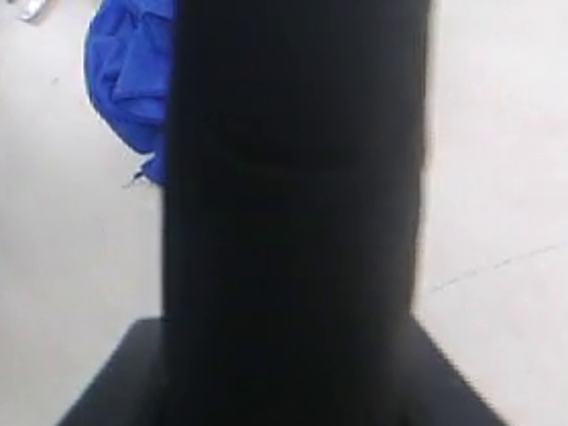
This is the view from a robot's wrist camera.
Which of these is closer to the viewer: the blue cloth seen at (135, 56) or the spot at pixel (493, 5)?

The spot at pixel (493, 5).

Can you tell how far the spot at pixel (108, 182) is from the camera, in millimetres? Roughly is fine.

825 mm from the camera.

Which of the spot at pixel (509, 384) and the spot at pixel (82, 292) is the camera farther from?

The spot at pixel (82, 292), I'd say.

At what distance from the camera does the spot at pixel (499, 206) appear, in millimetres? Roughly is fine.

It's roughly 449 mm from the lens.

What's the difference between how far the spot at pixel (64, 182) is and how far the spot at pixel (131, 5) is from the camera, in millimetres? Roughly is fine.

My estimate is 127 mm.

How far are the spot at pixel (509, 384) and the blue cloth seen at (135, 56) from each other, in millimetres? Roughly is fine.

I'd say 444 mm.

